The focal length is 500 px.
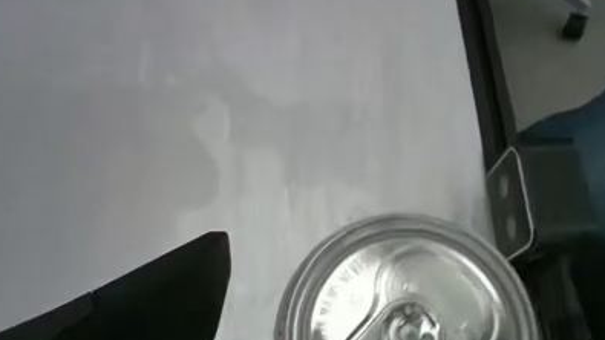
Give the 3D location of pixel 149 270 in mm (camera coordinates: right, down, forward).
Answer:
(-26, 17, 89)

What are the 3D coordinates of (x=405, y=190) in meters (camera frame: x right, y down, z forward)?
(0.053, 0.011, 0.253)

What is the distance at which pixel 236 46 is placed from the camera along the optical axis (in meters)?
0.30

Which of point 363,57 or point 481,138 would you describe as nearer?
point 481,138

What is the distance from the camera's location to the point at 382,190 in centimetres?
25.5

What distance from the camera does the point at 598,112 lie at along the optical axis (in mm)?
394

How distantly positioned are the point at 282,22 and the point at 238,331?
0.18m

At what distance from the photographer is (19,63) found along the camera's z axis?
31.9 centimetres

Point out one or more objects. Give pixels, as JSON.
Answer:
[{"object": "silver-topped can", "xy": [405, 326]}]

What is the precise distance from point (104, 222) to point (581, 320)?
0.23 meters

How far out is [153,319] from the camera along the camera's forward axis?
7.9 cm

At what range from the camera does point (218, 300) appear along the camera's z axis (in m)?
0.10

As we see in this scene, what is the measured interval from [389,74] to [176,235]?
0.15 meters

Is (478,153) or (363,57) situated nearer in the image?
(478,153)

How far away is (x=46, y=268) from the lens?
262 mm

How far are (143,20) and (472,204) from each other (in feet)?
0.75

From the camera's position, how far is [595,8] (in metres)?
1.31

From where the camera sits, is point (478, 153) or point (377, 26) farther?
point (377, 26)
